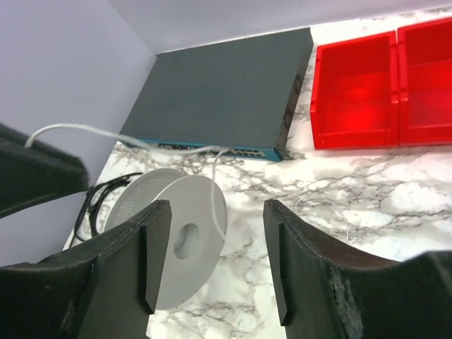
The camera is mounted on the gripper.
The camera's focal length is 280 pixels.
the spool offset from gripper (L/R)	left by 4 centimetres
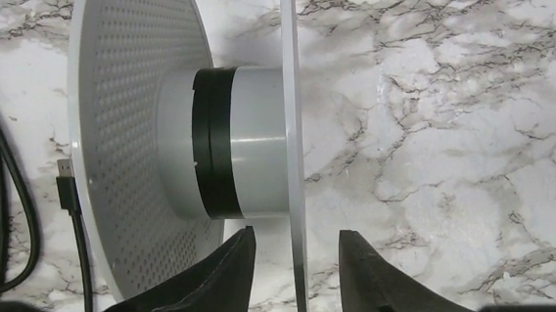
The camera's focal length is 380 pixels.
the grey perforated spool offset from gripper (L/R)	left by 6 centimetres
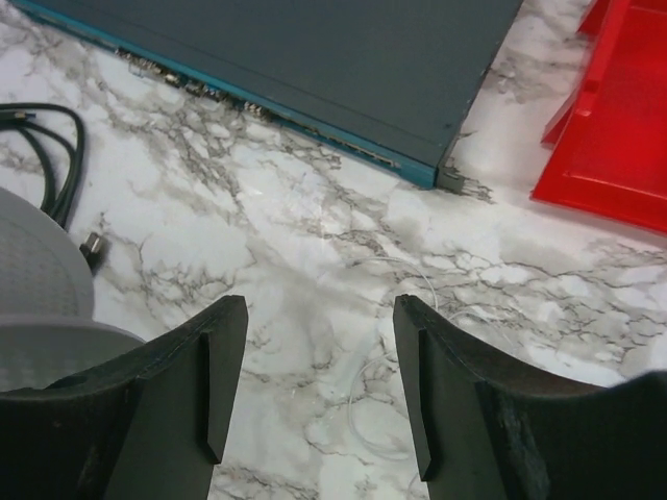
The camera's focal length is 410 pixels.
the grey perforated spool at (45, 275) offset from gripper (L/R)	left by 12 centimetres
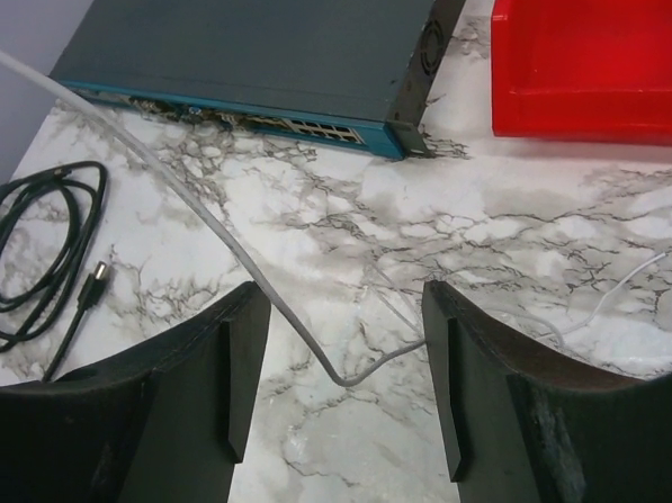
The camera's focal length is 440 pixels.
the red two-compartment bin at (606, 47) offset from gripper (L/R)	right by 16 centimetres
